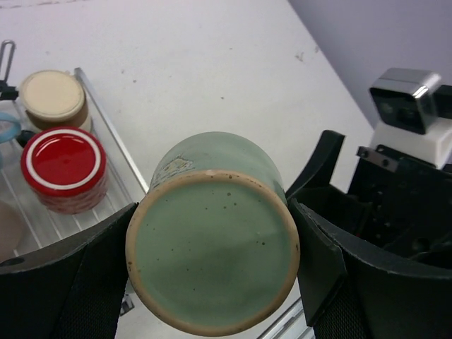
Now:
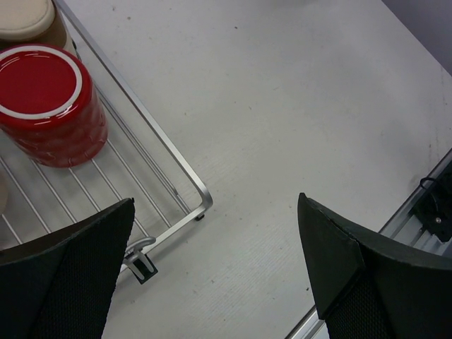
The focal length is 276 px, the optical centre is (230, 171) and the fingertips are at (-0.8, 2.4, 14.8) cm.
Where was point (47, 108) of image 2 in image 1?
[72, 181]
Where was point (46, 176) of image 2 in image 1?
[52, 218]
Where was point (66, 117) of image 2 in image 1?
[85, 187]
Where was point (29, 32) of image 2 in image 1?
[66, 116]
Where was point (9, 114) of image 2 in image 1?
[44, 184]
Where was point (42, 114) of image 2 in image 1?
[68, 185]
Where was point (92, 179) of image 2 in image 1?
[87, 220]
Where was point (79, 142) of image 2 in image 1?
[88, 200]
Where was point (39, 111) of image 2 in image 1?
[66, 183]
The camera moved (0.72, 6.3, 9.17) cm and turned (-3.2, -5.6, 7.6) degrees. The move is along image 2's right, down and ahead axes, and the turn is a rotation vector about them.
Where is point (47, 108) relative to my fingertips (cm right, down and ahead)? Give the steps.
Same point in image 1: (72, 181)
Lens distortion: small
Without the rotation = (72, 181) rotated by (3.2, 5.6, -7.6) degrees = (108, 184)
Shift in y = 184 − 108 = 76 px
Pixels from centre = 184 − 171 = 13 px
Depth = (focal length × move down − pixels from centre × move ahead) / shift = (276 × 6.3 − 13 × 9.17) / 76 = (1738.8 − 119.21) / 76 = 1619.59 / 76 = 21.3 cm
Right of the camera ≈ -14.3 cm
Down from the camera ≈ -4.9 cm
Offset = (right, down, depth) − fingertips = (-14.3, -4.9, 21.3) − (-0.8, 2.4, 14.8) = (-13.5, -7.3, 6.5) cm
Between the fingers? no
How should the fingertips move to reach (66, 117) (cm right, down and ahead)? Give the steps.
Same point in image 1: (85, 187)
Lens distortion: small
Without the rotation = (85, 187) rotated by (3.2, 5.6, -7.6) degrees = (120, 188)
Shift in y = 188 − 117 = 71 px
Pixels from centre = 188 − 171 = 17 px
Depth = (focal length × move down − pixels from centre × move ahead) / shift = (276 × 6.3 − 17 × 9.17) / 71 = (1738.8 − 155.89) / 71 = 1582.91 / 71 = 22.3 cm
Right of the camera ≈ -13.4 cm
Down from the camera ≈ -4.4 cm
Offset = (right, down, depth) − fingertips = (-13.4, -4.4, 22.3) − (-0.8, 2.4, 14.8) = (-12.6, -6.8, 7.5) cm
Between the fingers? no
